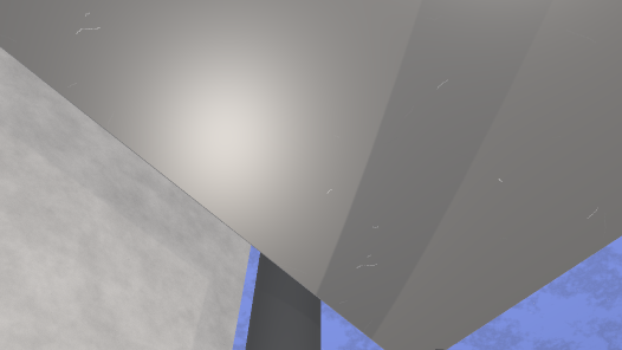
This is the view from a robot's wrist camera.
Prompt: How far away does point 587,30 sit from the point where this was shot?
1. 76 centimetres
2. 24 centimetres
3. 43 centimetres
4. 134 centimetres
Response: 3

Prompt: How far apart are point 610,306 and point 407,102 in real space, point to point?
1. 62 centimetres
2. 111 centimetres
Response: 2

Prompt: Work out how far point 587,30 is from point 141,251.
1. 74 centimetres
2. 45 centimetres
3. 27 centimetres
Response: 1

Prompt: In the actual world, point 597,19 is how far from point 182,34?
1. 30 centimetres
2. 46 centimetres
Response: 1

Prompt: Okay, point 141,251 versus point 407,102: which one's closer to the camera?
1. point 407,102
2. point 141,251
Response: 1

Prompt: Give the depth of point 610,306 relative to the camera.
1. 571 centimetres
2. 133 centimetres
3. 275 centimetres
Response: 2

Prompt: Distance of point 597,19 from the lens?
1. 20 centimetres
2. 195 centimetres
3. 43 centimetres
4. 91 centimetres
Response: 3

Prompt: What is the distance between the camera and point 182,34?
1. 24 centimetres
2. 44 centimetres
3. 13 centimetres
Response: 2

